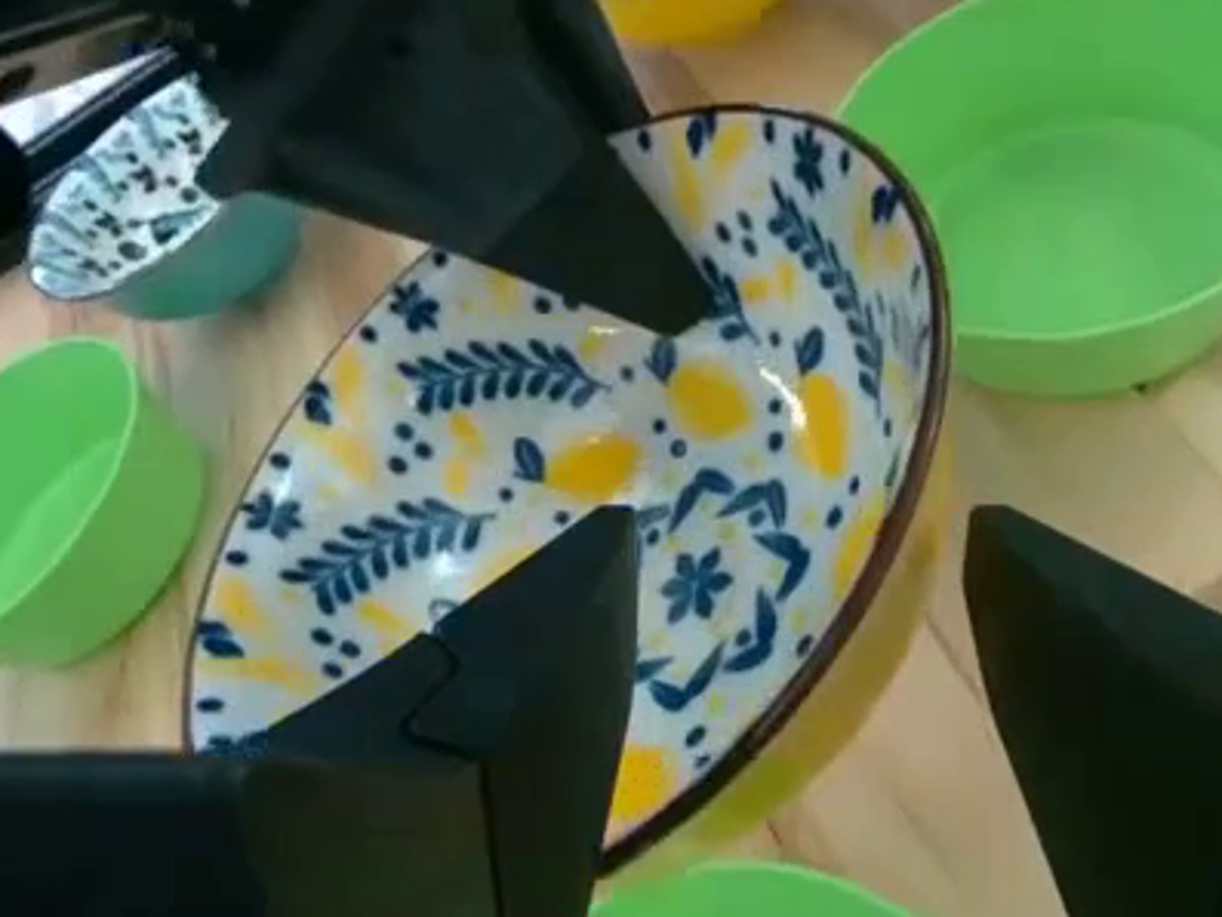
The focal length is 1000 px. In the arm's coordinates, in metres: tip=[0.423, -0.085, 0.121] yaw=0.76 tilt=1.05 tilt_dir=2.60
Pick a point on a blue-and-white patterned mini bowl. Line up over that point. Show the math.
Blue-and-white patterned mini bowl: at (503, 410)
Going straight down, the gripper lands at: (1037, 823)
Offset right in the picture ≈ -0.066 m
Offset up in the picture ≈ 0.056 m
Picture right, in the arm's axes = (cos(yaw), sin(yaw)) = (cos(0.76), sin(0.76)) = (0.725, 0.689)
Picture up, in the arm's axes = (-sin(yaw), cos(yaw)) = (-0.689, 0.725)
Move = offset right × picture right + offset up × picture up = -0.066 × (0.725, 0.689) + 0.056 × (-0.689, 0.725) = (-0.086, -0.005) m
Target = tip + move = (0.423, -0.085) + (-0.086, -0.005) = (0.337, -0.090) m
Distance to move = √((-0.086)² + (-0.005)²) = 0.086 m
Lined up before the move (within 0.02 m)? 0.086 ≥ 0.02, so no
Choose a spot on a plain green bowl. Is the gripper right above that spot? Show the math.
Plain green bowl: at (1103, 112)
Going straight down, the gripper lands at: (1037, 823)
Offset right in the picture ≈ 0.057 m
Offset up in the picture ≈ 0.186 m
Picture right, in the arm's axes = (cos(yaw), sin(yaw)) = (cos(0.76), sin(0.76)) = (0.725, 0.689)
Picture up, in the arm's axes = (-sin(yaw), cos(yaw)) = (-0.689, 0.725)
Move = offset right × picture right + offset up × picture up = 0.057 × (0.725, 0.689) + 0.186 × (-0.689, 0.725) = (-0.087, 0.174) m
Target = tip + move = (0.423, -0.085) + (-0.087, 0.174) = (0.336, 0.089) m
Distance to move = √((-0.087)² + 0.174²) = 0.195 m
Lined up (within 0.02 m)? 0.195 ≥ 0.02, so no
